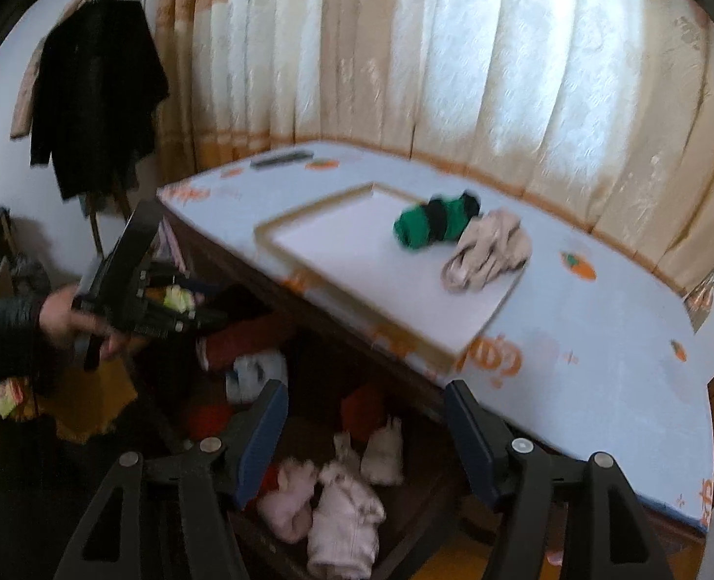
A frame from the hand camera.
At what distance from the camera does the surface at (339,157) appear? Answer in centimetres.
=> I'd estimate 69.4 centimetres.
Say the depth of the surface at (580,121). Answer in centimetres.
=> Maybe 38.9 centimetres.
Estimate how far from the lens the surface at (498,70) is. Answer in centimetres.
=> Roughly 43.6 centimetres from the viewpoint.
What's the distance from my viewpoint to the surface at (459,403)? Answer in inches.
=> Close to 3.6 inches.
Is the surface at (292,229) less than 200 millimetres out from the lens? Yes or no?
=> no
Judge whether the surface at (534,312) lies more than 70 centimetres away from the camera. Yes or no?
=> no
